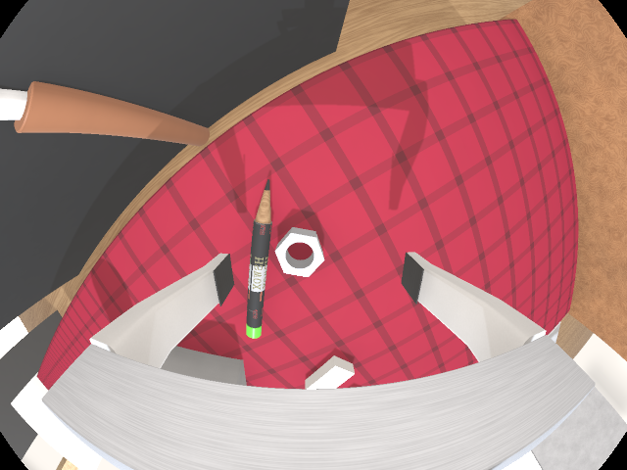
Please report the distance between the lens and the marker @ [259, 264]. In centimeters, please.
Roughly 17.1 cm.
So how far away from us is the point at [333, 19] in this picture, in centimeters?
It's 46.8 cm away.
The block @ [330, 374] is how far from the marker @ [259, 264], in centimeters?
Best guess: 14.0 cm.
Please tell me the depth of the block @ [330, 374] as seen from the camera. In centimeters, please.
The block @ [330, 374] sits about 20.7 cm away.
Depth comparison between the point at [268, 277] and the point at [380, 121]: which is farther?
The point at [268, 277] is further.
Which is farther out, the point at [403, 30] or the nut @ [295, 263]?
The point at [403, 30] is the more distant one.
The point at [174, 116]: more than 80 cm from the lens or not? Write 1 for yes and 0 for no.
0
